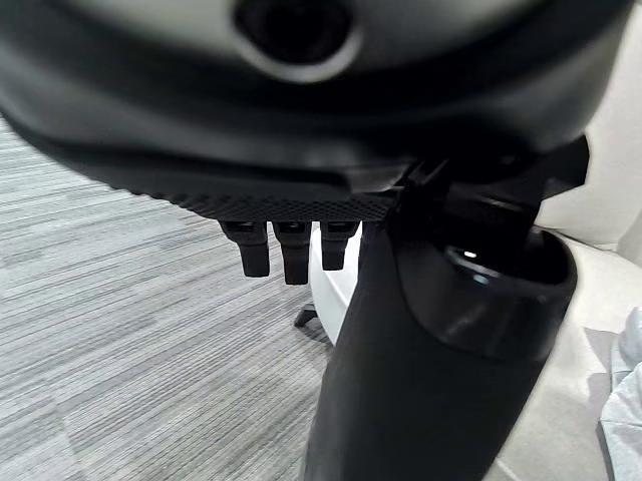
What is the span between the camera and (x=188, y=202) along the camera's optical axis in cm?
7.0

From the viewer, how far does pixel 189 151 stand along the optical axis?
0.180ft

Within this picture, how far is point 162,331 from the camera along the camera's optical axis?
62.1cm

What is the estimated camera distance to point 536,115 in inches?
2.19

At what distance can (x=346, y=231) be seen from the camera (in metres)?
0.106

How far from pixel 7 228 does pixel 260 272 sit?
0.981m

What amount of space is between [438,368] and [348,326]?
27mm

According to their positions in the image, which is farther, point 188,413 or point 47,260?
point 47,260

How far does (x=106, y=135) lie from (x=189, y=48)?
0.070 ft

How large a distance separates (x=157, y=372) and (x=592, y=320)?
2.138 ft

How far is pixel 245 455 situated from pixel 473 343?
56.1cm

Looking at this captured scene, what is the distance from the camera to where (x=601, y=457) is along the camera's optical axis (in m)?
0.282

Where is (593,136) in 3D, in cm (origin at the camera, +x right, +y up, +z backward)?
(41.8, 18.7, -49.2)

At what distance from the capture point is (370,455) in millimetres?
80

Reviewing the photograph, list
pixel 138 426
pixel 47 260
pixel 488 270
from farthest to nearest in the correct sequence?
pixel 47 260, pixel 138 426, pixel 488 270

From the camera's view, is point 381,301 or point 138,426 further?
point 138,426

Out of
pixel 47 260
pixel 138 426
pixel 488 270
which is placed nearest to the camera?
pixel 488 270

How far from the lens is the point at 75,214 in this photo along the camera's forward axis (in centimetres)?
80.6

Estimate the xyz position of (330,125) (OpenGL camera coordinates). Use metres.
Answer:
(-0.001, 0.023, -0.054)

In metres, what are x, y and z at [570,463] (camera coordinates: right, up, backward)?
(0.237, -0.214, -0.304)

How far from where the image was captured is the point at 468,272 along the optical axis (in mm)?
60

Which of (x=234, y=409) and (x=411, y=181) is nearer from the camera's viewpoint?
(x=411, y=181)

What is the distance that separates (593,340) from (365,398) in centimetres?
32.5
